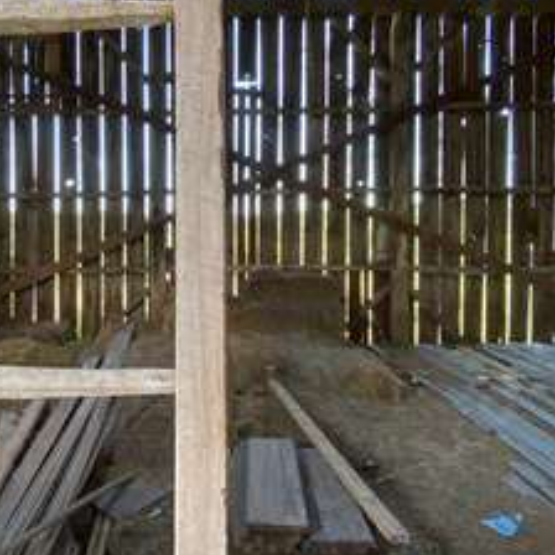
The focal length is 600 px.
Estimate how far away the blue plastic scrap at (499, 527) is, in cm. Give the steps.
Edges: (481, 523), (523, 516)
True span ≈ 26.4 cm
Apparent span = √((523 − 481)² + (523 − 516)²) = 43 px
Depth = focal length × true span ÷ apparent span = 600 × 26.4 ÷ 43 = 368.4 cm
